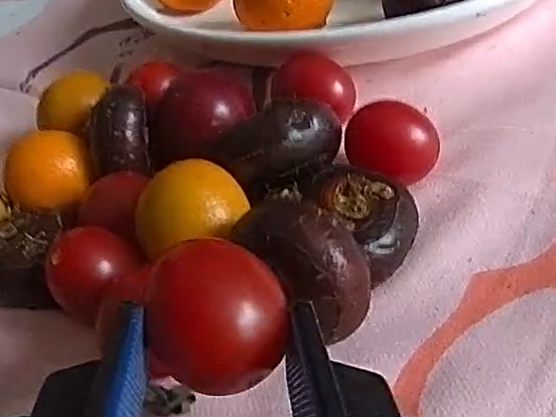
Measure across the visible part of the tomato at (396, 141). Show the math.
Actual span ≈ 3.1 cm
Endpoints: (348, 124), (438, 156)
Span in the image = √((438 − 348)² + (156 − 124)²) = 96 px
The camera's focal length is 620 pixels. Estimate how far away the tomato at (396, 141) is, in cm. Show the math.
Distance from the camera = focal length × actual span / span in the image = 620 × 3.1 / 96 = 20.0 cm
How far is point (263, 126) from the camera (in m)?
0.195
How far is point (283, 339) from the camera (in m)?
0.119
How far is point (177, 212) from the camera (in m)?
0.176
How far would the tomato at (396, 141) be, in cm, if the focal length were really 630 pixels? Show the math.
Distance from the camera = focal length × actual span / span in the image = 630 × 3.1 / 96 = 20.3 cm
